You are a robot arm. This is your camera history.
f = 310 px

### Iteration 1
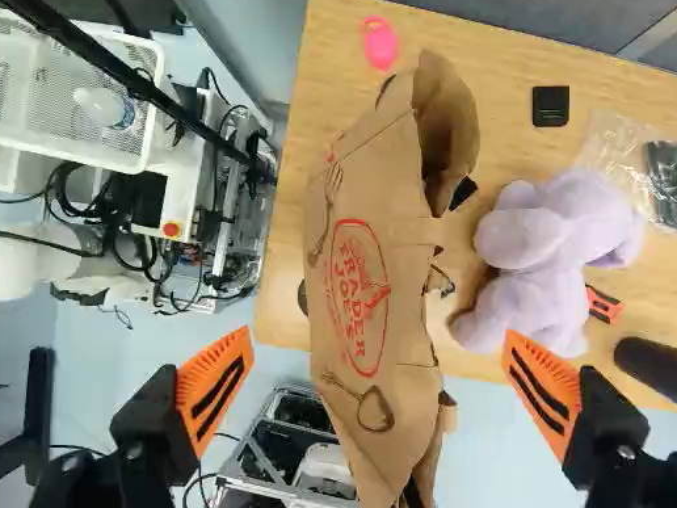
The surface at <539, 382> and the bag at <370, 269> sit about 216mm from each other.
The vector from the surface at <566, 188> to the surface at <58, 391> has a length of 1883mm.
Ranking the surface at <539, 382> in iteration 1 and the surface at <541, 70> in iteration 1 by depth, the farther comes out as the surface at <541, 70> in iteration 1.

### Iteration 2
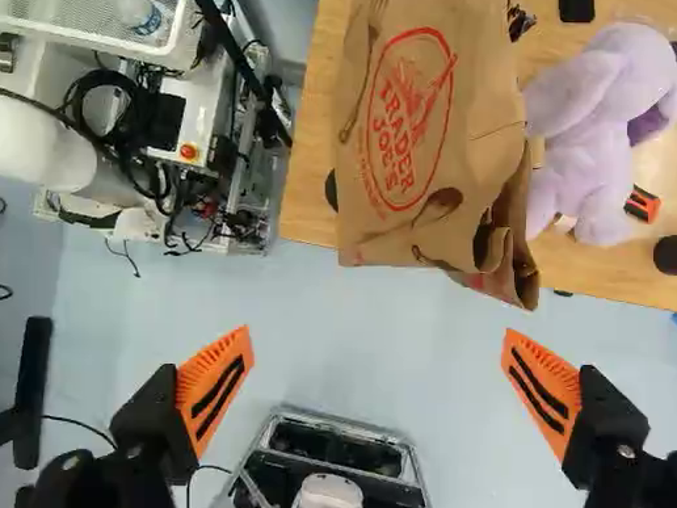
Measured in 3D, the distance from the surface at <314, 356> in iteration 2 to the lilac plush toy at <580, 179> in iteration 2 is 1076mm.
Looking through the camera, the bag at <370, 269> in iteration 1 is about 333mm away.
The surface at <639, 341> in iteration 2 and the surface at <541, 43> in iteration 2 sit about 1294mm from each other.
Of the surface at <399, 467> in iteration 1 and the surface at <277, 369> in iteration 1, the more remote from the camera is the surface at <277, 369> in iteration 1.
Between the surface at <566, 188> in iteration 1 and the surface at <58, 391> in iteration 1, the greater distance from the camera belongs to the surface at <58, 391> in iteration 1.
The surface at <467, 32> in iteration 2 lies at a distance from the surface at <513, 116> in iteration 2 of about 85mm.
